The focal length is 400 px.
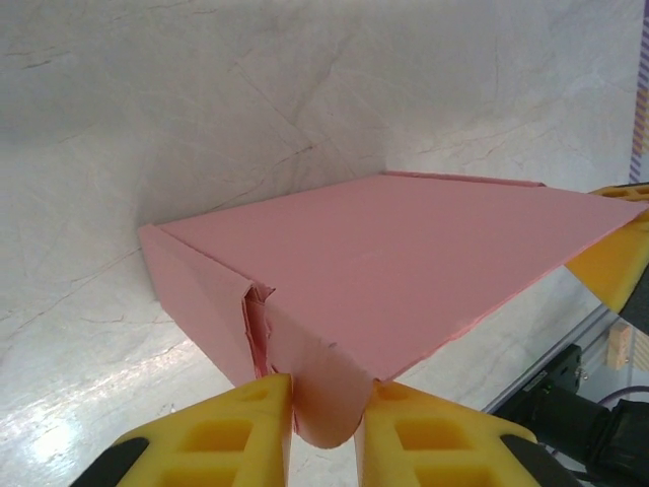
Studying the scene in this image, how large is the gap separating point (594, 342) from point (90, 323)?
0.60m

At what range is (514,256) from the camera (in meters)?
0.12

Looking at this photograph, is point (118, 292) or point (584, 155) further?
point (584, 155)

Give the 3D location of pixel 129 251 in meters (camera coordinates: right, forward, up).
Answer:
(-0.084, 0.177, -0.003)

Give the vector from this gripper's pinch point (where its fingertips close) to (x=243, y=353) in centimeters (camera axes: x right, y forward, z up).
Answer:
(-2.3, 2.6, 0.3)

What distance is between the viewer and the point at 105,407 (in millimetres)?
182

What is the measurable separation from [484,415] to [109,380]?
17.1 centimetres

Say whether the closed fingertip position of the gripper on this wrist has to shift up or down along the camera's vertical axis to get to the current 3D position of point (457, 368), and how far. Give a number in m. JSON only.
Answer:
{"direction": "down", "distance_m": 0.074}

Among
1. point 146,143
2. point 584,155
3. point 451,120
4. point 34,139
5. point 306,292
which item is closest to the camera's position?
point 306,292

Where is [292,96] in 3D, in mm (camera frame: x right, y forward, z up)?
(-14, 210, 78)

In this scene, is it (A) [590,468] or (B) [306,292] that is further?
(A) [590,468]

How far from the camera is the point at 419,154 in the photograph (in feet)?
0.90

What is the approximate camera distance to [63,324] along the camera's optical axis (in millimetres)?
166

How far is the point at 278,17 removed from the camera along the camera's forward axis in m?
0.20

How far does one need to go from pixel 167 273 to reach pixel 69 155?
61mm

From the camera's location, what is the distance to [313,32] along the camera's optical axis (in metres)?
0.21

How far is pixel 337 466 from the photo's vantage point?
0.28 meters

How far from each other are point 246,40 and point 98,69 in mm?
69

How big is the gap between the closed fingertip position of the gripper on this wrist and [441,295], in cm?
3.7

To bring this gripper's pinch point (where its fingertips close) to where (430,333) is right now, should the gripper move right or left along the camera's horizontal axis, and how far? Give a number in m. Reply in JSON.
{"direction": "right", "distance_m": 0.023}

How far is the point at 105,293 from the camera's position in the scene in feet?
0.57

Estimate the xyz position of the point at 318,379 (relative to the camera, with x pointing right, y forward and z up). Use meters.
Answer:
(0.000, 0.087, -0.029)

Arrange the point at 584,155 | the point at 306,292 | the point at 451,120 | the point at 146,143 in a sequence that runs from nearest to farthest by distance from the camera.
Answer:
the point at 306,292 < the point at 146,143 < the point at 451,120 < the point at 584,155

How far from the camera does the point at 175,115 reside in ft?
0.58

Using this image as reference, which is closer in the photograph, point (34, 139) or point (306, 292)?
point (306, 292)

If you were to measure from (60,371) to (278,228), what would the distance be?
0.369ft

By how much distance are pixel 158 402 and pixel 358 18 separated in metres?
0.23
